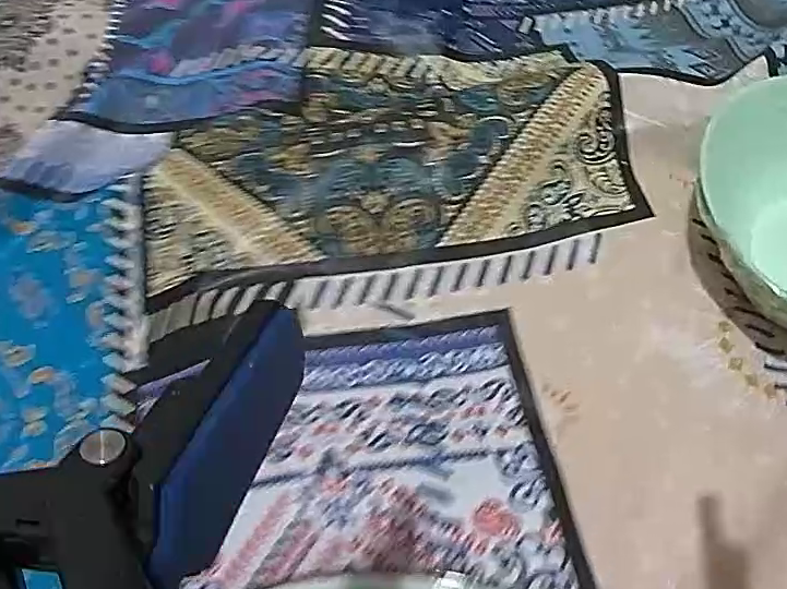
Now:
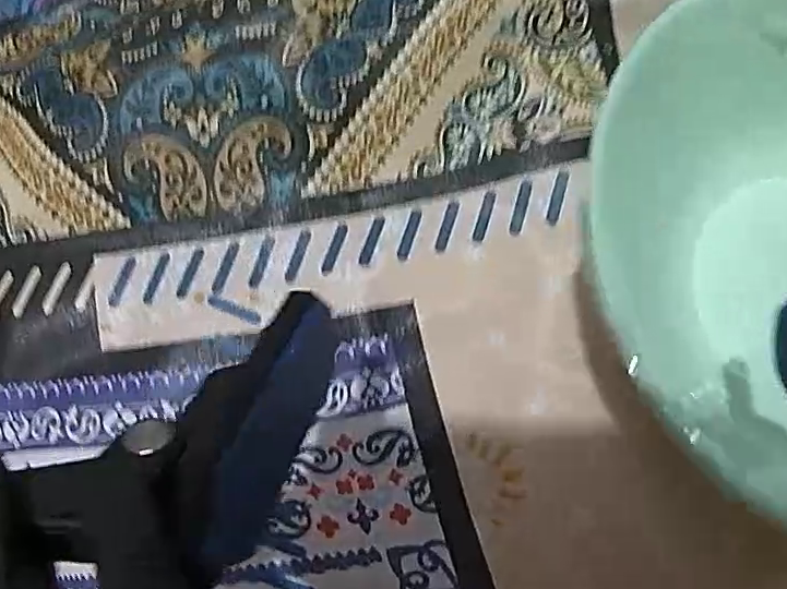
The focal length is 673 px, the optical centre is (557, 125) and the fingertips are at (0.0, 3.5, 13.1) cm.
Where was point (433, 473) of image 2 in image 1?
[524, 406]
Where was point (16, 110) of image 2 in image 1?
[231, 183]
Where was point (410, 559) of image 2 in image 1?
[508, 455]
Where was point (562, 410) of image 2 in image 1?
[601, 369]
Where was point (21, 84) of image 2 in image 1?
[232, 166]
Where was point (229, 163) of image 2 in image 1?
[393, 224]
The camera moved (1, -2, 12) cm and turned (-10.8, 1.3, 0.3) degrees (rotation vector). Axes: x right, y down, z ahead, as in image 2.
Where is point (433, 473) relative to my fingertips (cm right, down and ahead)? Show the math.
Match in image 1: (524, 406)
Lens distortion: large, but it has little effect on this depth
With the camera's turn undone = (524, 406) rotated by (10.8, -1.3, -0.3) degrees = (512, 267)
Parallax in y = 267 - 473 = -206 px
Pixels from centre = 267 - 125 = 142 px
Depth = (focal length × move down - pixels from centre × move ahead) / parallax = (673 × (-2) - 142 × 12) / (-206) = (-1346 - 1704) / (-206) = -3050 / (-206) = 14.8 cm
Right of the camera ≈ -3.0 cm
Down from the camera ≈ 8.6 cm
Offset = (right, down, depth) - fingertips = (-3.0, 8.6, 14.8) - (0.0, 3.5, 13.1) = (-3.0, 5.1, 1.7) cm
Is that point where the fingertips would close? no
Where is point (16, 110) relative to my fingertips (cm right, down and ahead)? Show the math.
Match in image 1: (231, 183)
Lens distortion: too large to triangulate
Depth by eye ≈ 15.8 cm
Right of the camera ≈ -16.7 cm
Down from the camera ≈ -0.4 cm
Offset = (right, down, depth) - fingertips = (-16.7, -0.4, 15.8) - (0.0, 3.5, 13.1) = (-16.7, -3.9, 2.7) cm
Is that point where the fingertips would close? no
